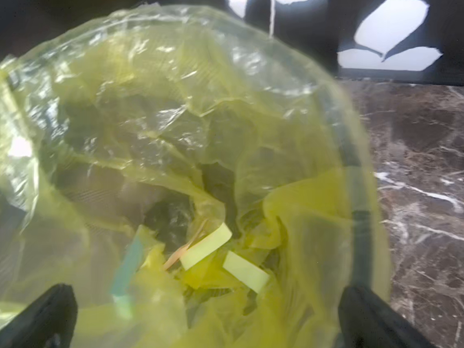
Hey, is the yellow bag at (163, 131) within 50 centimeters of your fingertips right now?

Yep.

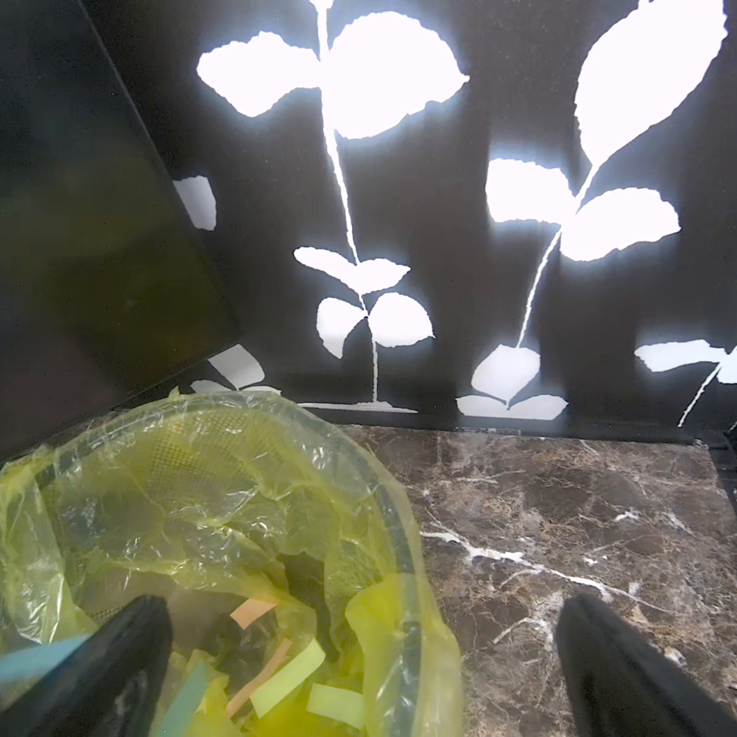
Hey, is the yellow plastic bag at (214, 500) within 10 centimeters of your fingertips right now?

Nope.

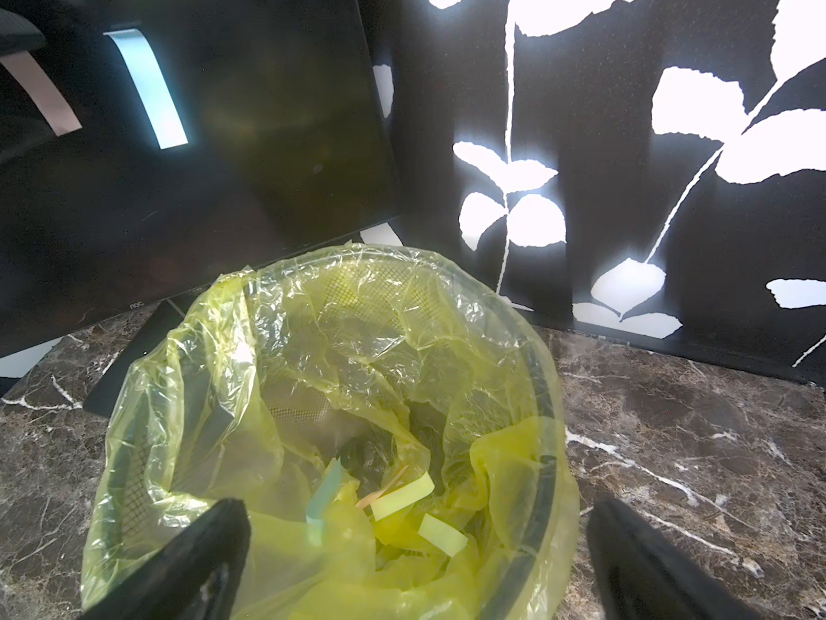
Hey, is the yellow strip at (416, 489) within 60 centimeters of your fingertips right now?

Yep.

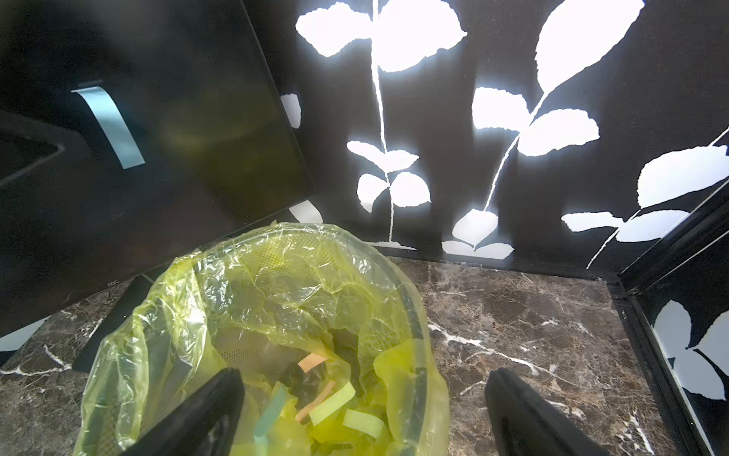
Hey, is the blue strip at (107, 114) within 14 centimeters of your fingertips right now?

Nope.

